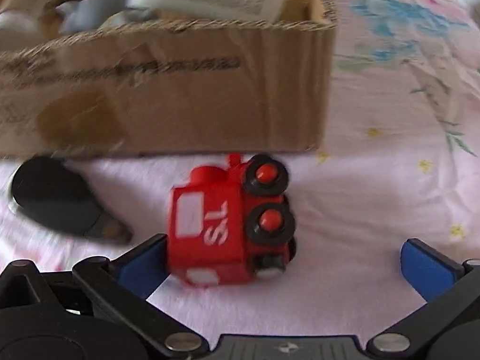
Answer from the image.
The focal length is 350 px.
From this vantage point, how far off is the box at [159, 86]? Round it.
14 centimeters, roughly.
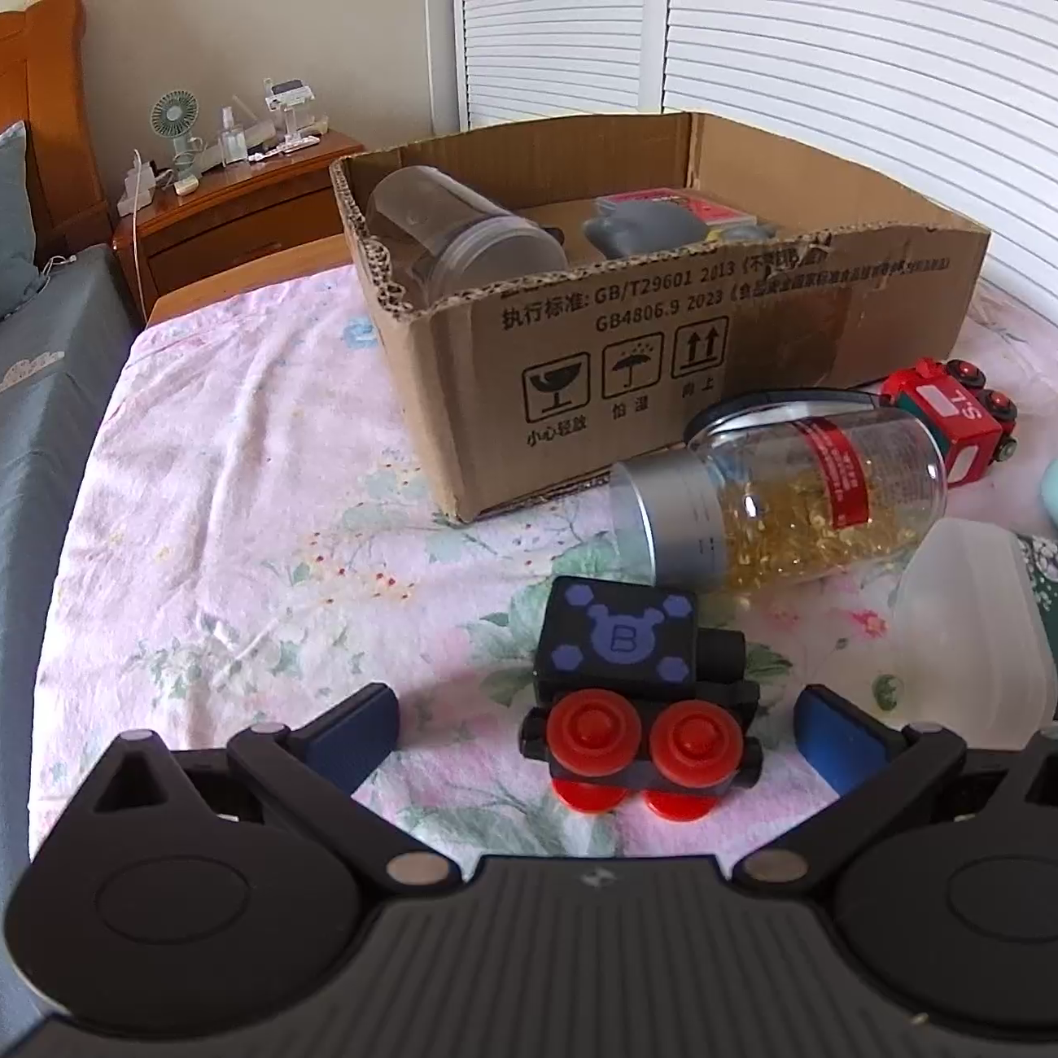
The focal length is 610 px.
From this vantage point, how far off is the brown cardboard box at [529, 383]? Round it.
16 centimeters, roughly.
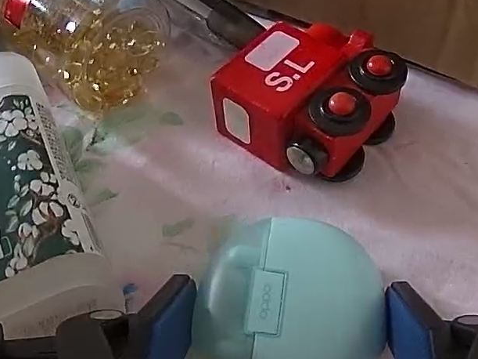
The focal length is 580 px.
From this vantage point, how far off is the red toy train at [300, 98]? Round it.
18 centimeters, roughly.
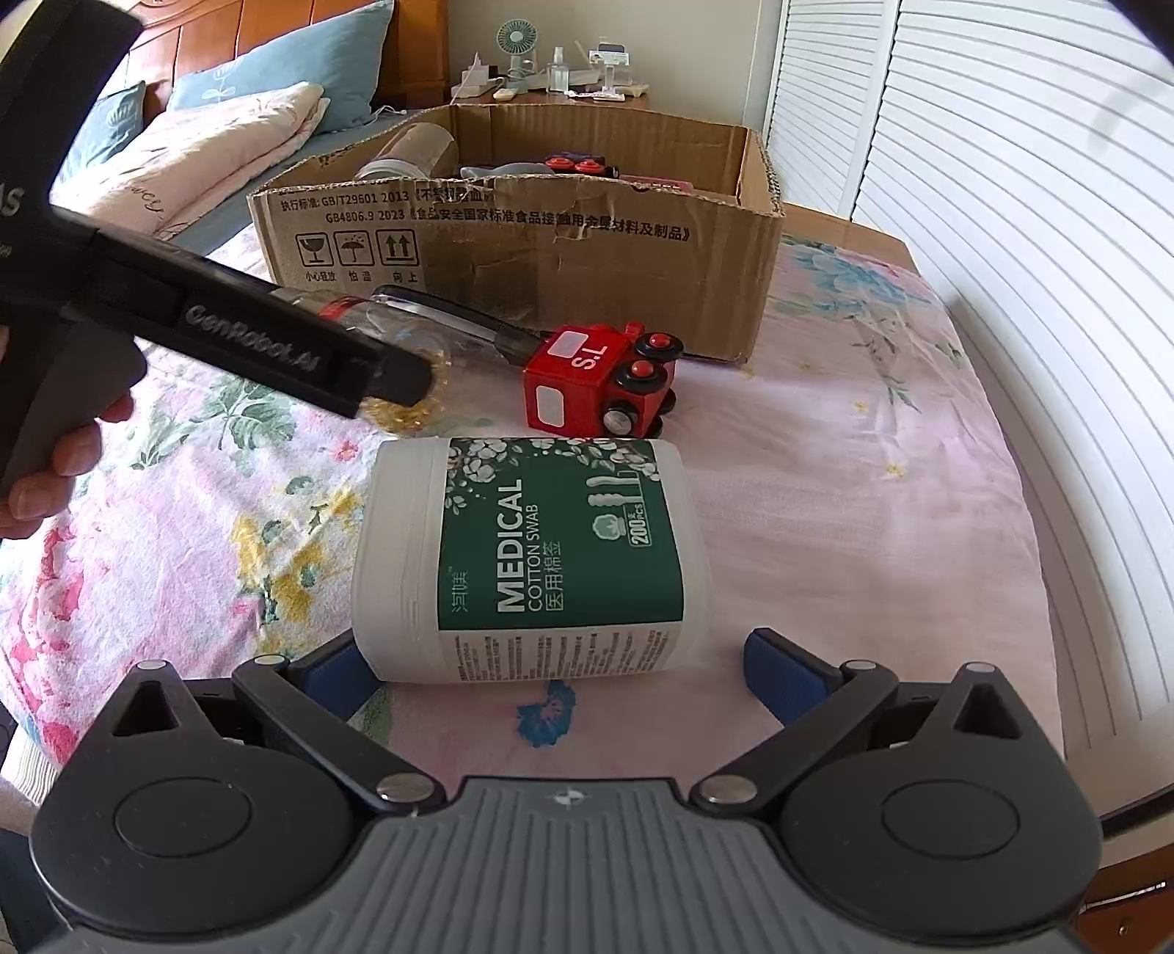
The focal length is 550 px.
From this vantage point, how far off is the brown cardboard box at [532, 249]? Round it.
21 centimeters, roughly.
